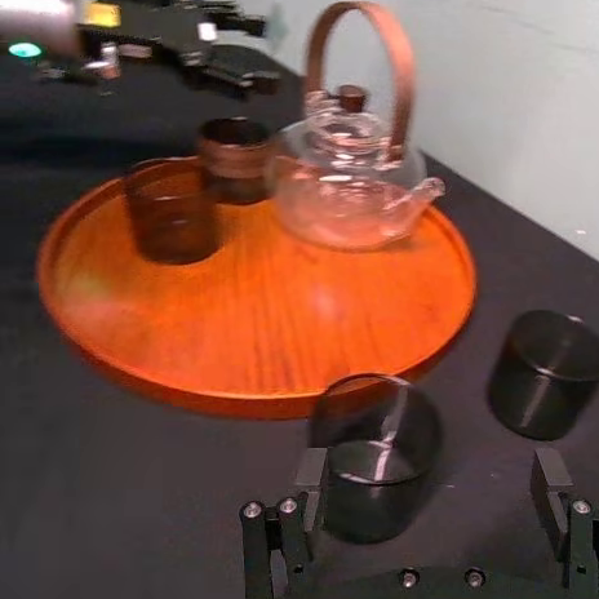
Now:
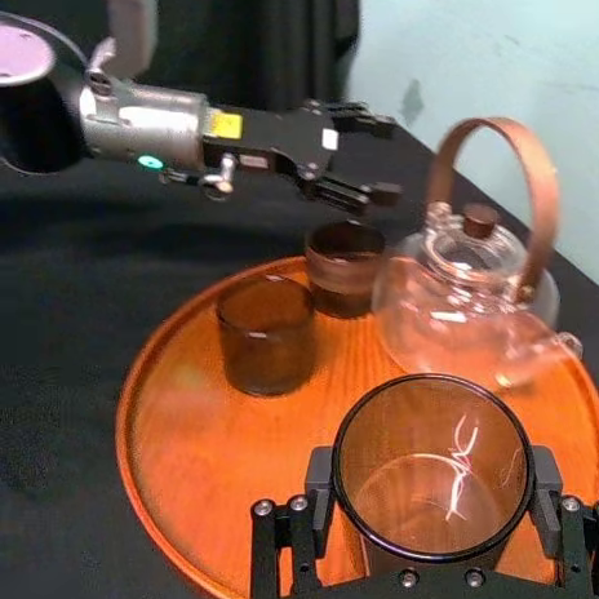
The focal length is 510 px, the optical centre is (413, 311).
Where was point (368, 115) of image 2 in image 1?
[238, 13]
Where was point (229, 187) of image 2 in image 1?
[111, 74]
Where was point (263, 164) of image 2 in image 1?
[145, 54]
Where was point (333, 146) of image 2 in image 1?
[211, 37]
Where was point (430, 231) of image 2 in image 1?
[310, 114]
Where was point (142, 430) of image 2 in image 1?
[65, 295]
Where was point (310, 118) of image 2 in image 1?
[185, 11]
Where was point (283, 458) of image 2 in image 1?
[205, 304]
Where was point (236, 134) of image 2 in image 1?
[114, 23]
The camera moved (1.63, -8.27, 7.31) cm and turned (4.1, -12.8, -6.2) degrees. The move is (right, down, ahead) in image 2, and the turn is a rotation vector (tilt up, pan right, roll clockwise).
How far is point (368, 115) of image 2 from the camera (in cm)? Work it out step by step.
Same point in image 1: (238, 13)
Lens distortion: small
Without the rotation = (238, 13) rotated by (-4.1, 12.8, 6.2) degrees = (390, 61)
Disparity in y = 61 - 115 = -54 px
Pixels from centre = 61 - 311 = -250 px
Depth = (focal length · move down - pixels from centre · move ahead) / disparity = (510 · (-8.27) - (-250) · 7.31) / (-54) = (-4217.7 - (-1827.5)) / (-54) = -2390.2 / (-54) = 44.3 cm
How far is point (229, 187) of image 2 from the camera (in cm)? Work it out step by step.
Same point in image 1: (111, 74)
Lens distortion: small
Without the rotation = (111, 74) rotated by (-4.1, 12.8, 6.2) degrees = (276, 114)
Disparity in y = 114 - 187 = -73 px
Pixels from centre = 114 - 311 = -197 px
Depth = (focal length · move down - pixels from centre · move ahead) / disparity = (510 · (-8.27) - (-197) · 7.31) / (-73) = (-4217.7 - (-1440.07)) / (-73) = -2777.63 / (-73) = 38.0 cm
